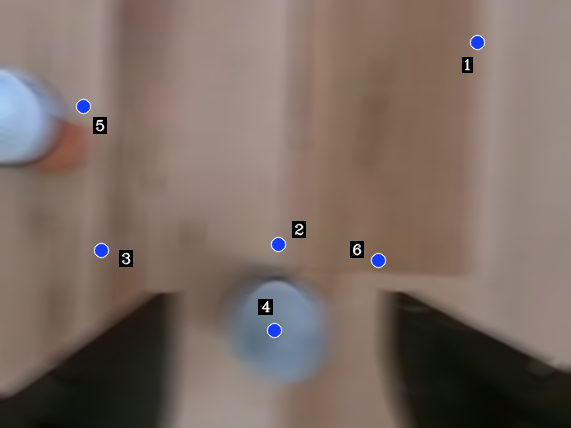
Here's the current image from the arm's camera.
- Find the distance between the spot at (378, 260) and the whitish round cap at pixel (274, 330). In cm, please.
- Roughly 4.8 cm.
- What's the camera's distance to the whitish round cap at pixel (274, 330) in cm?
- Roughly 10.0 cm.
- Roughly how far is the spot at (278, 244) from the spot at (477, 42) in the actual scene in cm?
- Roughly 6.8 cm.
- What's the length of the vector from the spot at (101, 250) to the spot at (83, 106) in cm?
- Roughly 3.5 cm.
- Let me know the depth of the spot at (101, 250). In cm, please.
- Roughly 13.7 cm.
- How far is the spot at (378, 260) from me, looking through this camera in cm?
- Roughly 14.1 cm.
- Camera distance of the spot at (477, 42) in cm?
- Roughly 14.3 cm.
